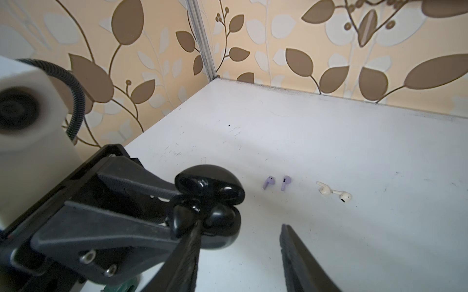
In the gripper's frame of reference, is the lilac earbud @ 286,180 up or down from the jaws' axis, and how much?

down 13.6 centimeters

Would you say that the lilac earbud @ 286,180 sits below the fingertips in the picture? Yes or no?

no

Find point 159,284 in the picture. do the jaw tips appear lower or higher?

higher

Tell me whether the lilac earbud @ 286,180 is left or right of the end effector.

right

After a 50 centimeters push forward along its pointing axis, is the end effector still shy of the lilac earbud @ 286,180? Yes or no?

no

